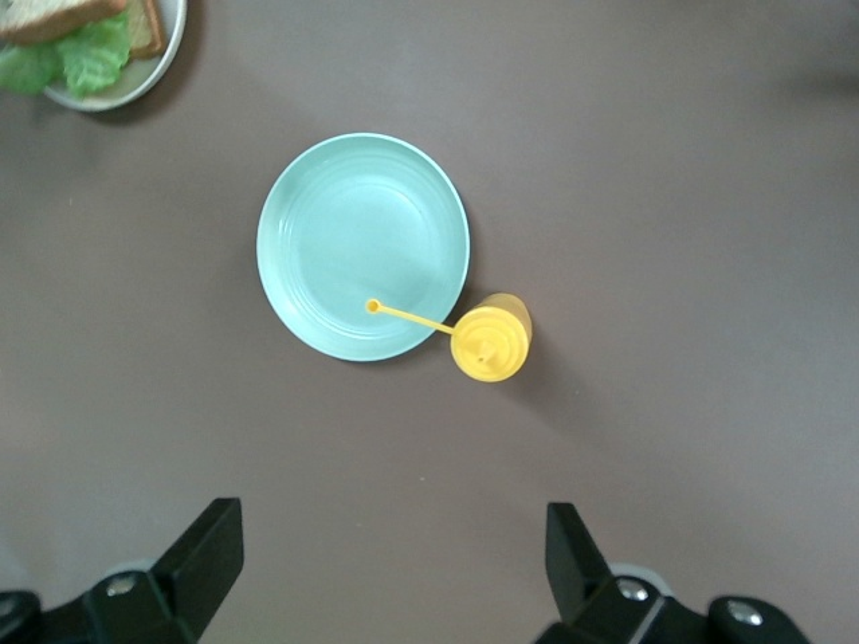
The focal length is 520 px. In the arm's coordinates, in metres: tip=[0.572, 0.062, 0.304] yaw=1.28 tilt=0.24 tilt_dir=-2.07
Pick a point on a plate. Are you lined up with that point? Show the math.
Plate: pixel (363, 222)
Going straight down, the gripper lands at: (496, 368)
Gap right in the image: about -0.121 m
Gap up in the image: about 0.133 m
Image right, in the arm's axes = (cos(yaw), sin(yaw)) = (cos(1.28), sin(1.28)) = (0.287, 0.958)
Image up, in the arm's axes = (-sin(yaw), cos(yaw)) = (-0.958, 0.287)
Move = gap right * image right + gap up * image up = -0.121 * (0.287, 0.958) + 0.133 * (-0.958, 0.287) = (-0.162, -0.078) m
New position = tip + move = (0.572, 0.062) + (-0.162, -0.078) = (0.410, -0.016) m
Length of the move = sqrt((-0.162)^2 + (-0.078)^2) = 0.180 m
Lined up (within 0.02 m)? 0.180 >= 0.02, so no
